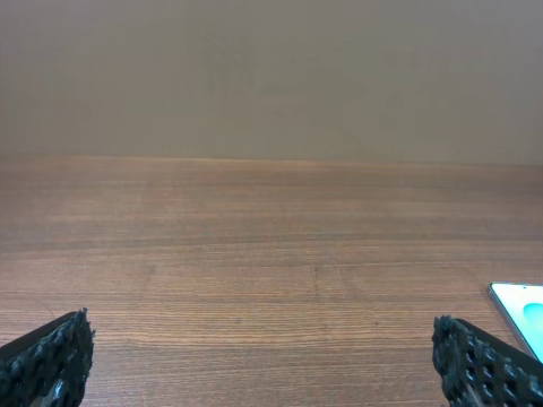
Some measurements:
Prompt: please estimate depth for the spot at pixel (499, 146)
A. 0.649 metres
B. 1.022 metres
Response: A

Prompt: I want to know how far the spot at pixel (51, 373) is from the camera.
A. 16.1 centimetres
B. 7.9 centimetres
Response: B

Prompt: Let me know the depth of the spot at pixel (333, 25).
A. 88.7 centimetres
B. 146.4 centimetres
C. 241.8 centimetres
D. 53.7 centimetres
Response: D

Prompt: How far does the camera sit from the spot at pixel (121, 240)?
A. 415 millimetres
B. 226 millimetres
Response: A

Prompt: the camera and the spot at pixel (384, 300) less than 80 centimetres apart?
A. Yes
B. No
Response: A

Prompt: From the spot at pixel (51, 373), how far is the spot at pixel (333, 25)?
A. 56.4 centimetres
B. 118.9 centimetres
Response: A

